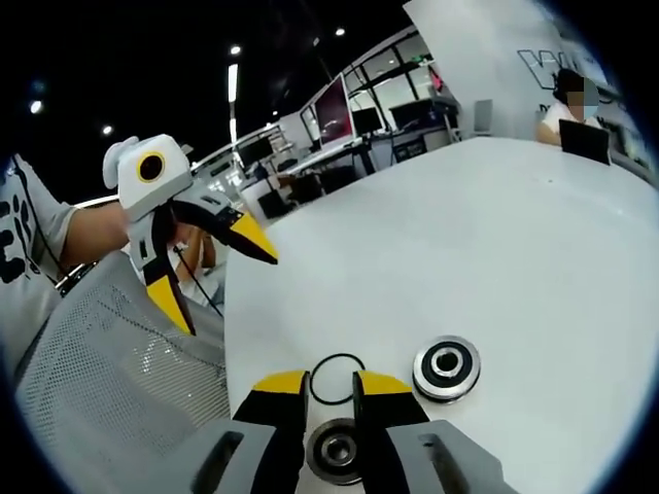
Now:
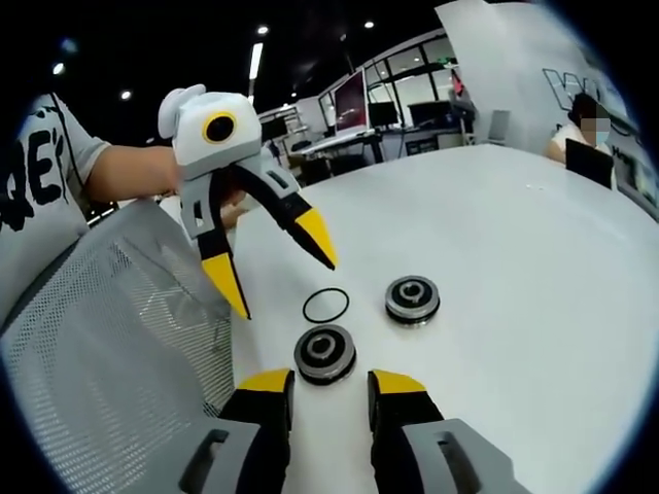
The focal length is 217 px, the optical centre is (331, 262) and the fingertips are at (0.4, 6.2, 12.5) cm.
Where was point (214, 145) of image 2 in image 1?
[149, 184]
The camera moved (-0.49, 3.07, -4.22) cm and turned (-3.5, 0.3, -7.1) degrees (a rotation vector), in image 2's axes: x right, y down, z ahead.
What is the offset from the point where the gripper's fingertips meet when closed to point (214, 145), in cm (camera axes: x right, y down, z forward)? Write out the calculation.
Match in image 1: (149, 184)
Lens distortion: too large to triangulate
Depth by eye ≈ 13.8 cm
Right of the camera ≈ -9.4 cm
Down from the camera ≈ -9.4 cm
Offset = (right, down, depth) − fingertips = (-9.4, -9.4, 13.8) − (0.4, 6.2, 12.5) = (-9.8, -15.6, 1.3) cm
Between the fingers? no
